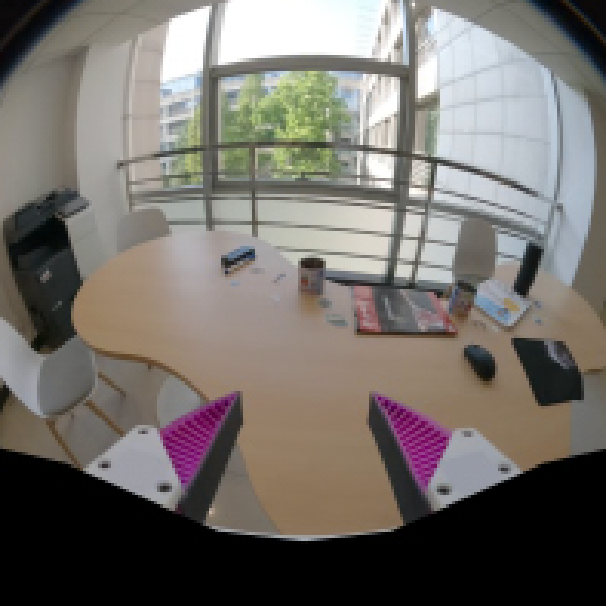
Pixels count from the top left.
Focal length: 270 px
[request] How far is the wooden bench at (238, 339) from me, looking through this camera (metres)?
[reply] 0.595 metres.
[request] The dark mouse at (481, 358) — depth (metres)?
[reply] 0.500 metres.
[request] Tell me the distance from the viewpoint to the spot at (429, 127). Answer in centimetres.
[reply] 156.4 centimetres.
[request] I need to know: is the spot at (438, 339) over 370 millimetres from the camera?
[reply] Yes.
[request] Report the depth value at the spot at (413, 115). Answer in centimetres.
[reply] 142.9 centimetres.
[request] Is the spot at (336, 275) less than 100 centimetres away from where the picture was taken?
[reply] No.
